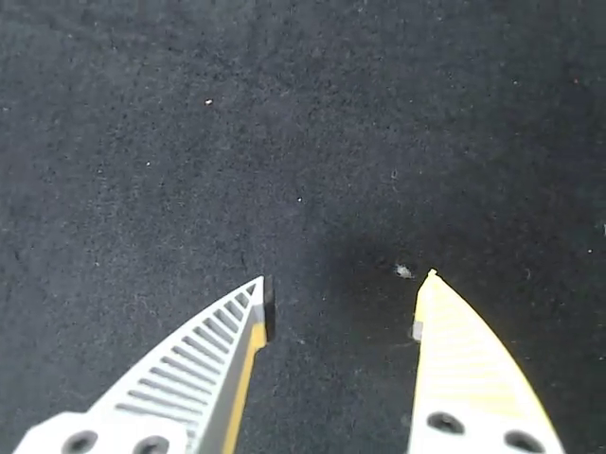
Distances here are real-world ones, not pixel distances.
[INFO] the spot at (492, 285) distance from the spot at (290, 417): 9.3 centimeters
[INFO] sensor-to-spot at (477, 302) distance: 16.5 centimeters
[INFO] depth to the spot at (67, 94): 17.1 centimeters
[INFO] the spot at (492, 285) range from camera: 16.5 centimeters
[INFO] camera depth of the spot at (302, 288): 16.8 centimeters
